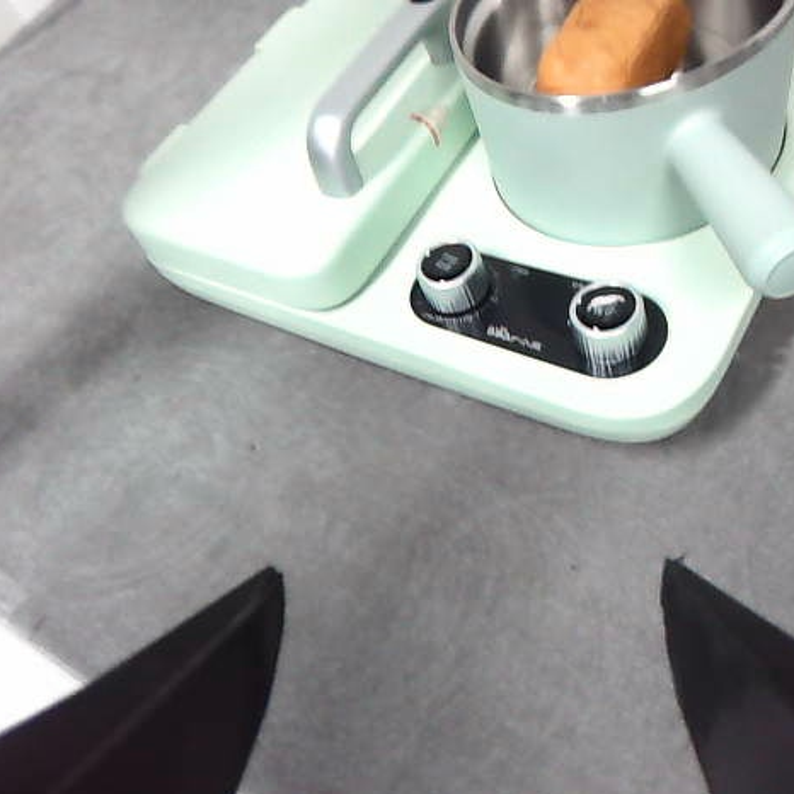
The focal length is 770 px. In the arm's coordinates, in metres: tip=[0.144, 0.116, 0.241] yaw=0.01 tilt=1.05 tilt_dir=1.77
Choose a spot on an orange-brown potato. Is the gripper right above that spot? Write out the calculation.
Orange-brown potato: at (617, 41)
Spot straight below the gripper: below the image
Error right in the image ≈ 0.042 m
Error up in the image ≈ 0.278 m
Image right, in the arm's axes = (cos(yaw), sin(yaw)) = (cos(0.01), sin(0.01)) = (1.000, 0.010)
Image up, in the arm's axes = (-sin(yaw), cos(yaw)) = (-0.010, 1.000)
Move = error right × image right + error up × image up = 0.042 × (1.000, 0.010) + 0.278 × (-0.010, 1.000) = (0.039, 0.278) m
Goal = tip + move = (0.144, 0.116) + (0.039, 0.278) = (0.183, 0.394) m
Length of the move = √(0.039² + 0.278²) = 0.281 m
Lined up (within 0.02 m)? 0.281 ≥ 0.02, so no
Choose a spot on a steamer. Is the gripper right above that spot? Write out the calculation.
Steamer: at (626, 138)
Spot straight below the gripper: below the image
Error right in the image ≈ 0.038 m
Error up in the image ≈ 0.231 m
Image right, in the arm's axes = (cos(yaw), sin(yaw)) = (cos(0.01), sin(0.01)) = (1.000, 0.010)
Image up, in the arm's axes = (-sin(yaw), cos(yaw)) = (-0.010, 1.000)
Move = error right × image right + error up × image up = 0.038 × (1.000, 0.010) + 0.231 × (-0.010, 1.000) = (0.036, 0.231) m
Goal = tip + move = (0.144, 0.116) + (0.036, 0.231) = (0.180, 0.347) m
Length of the move = √(0.036² + 0.231²) = 0.234 m
Lined up (within 0.02 m)? 0.234 ≥ 0.02, so no
